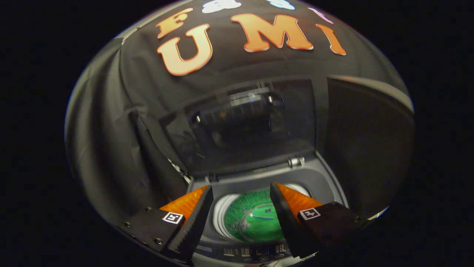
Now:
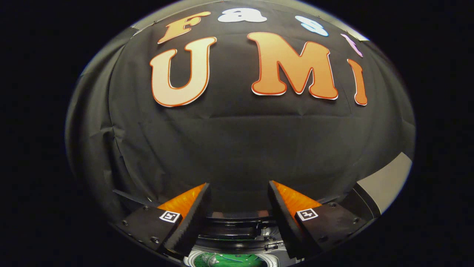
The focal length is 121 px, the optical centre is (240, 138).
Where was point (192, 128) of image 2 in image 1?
[208, 84]
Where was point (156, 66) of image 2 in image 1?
[164, 52]
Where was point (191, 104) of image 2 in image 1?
[203, 68]
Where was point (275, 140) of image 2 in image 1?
[273, 80]
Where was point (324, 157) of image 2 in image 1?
[319, 92]
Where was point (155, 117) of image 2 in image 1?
[174, 86]
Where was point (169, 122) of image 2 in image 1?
[187, 86]
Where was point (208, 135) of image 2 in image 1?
[221, 85]
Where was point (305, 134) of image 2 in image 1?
[295, 74]
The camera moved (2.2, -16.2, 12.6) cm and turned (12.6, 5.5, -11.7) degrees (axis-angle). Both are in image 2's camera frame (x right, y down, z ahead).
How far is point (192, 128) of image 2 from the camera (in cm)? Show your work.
Same point in image 1: (208, 84)
Lens distortion: too large to triangulate
Depth ≈ 41.4 cm
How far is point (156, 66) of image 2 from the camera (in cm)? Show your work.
Same point in image 1: (164, 52)
Lens distortion: too large to triangulate
Depth ≈ 33.7 cm
